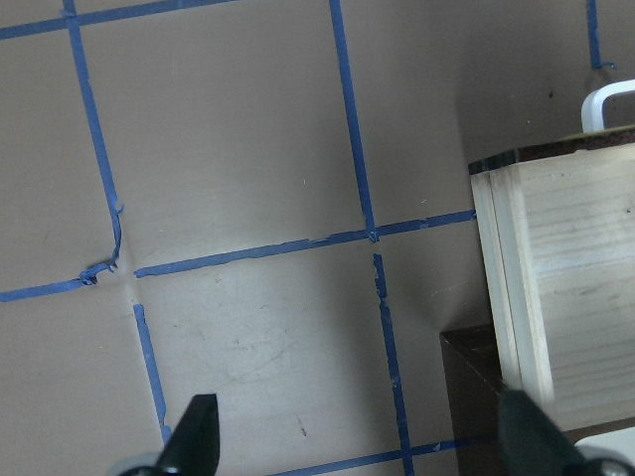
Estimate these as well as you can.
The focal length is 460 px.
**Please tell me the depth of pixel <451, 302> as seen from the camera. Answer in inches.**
18.4 in

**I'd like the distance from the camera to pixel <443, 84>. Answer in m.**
0.444 m

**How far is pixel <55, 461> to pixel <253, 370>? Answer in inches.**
8.8 in

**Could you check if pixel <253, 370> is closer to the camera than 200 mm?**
No

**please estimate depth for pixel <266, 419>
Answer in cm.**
47.4 cm

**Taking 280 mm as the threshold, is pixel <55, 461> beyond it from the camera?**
Yes

